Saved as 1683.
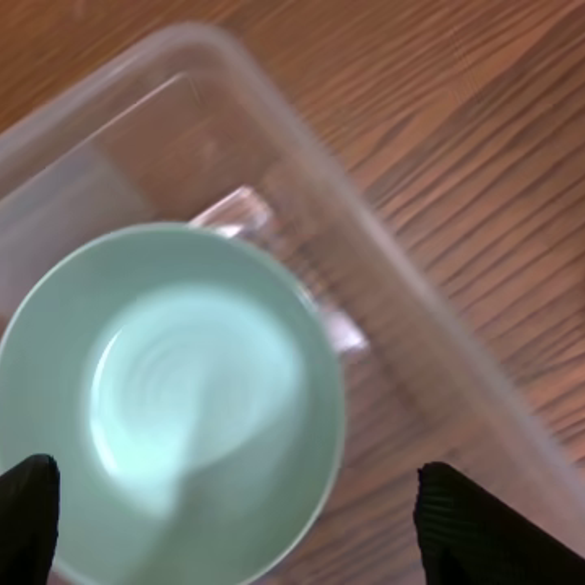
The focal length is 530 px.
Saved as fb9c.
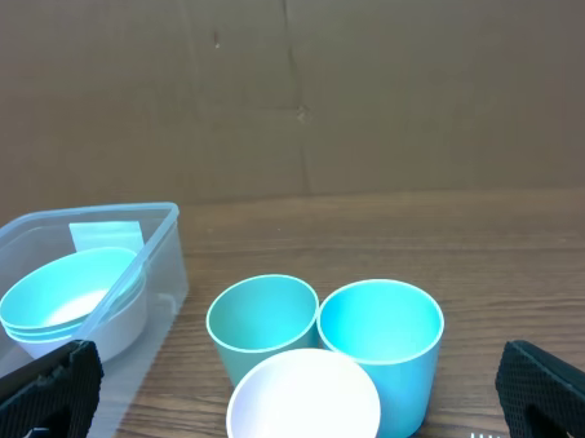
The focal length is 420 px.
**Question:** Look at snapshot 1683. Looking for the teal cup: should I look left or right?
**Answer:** Left

